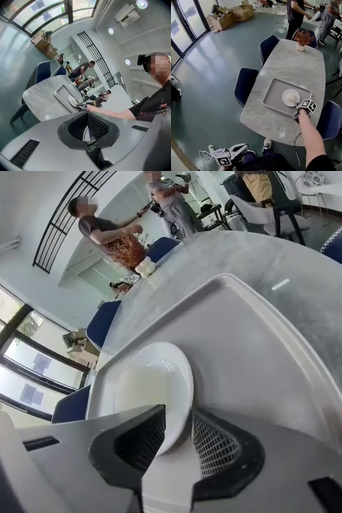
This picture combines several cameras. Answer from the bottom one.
* **closest to lens, the surface at (99, 294) or the tray located at (273, 353):** The tray located at (273, 353).
* **lens-to-plate located at (146, 382) distance:** 159 millimetres.
* **the tray located at (273, 353) / the plate located at (146, 382) distance:** 149 millimetres.
* **Euclidean the surface at (267, 385)–the surface at (99, 294):** 5796 millimetres.
* **the surface at (78, 398) camera range:** 401 millimetres.
* **closer one (the surface at (117, 238), the surface at (64, 328)):** The surface at (117, 238).
* **the surface at (267, 385) depth from viewpoint:** 81 millimetres.
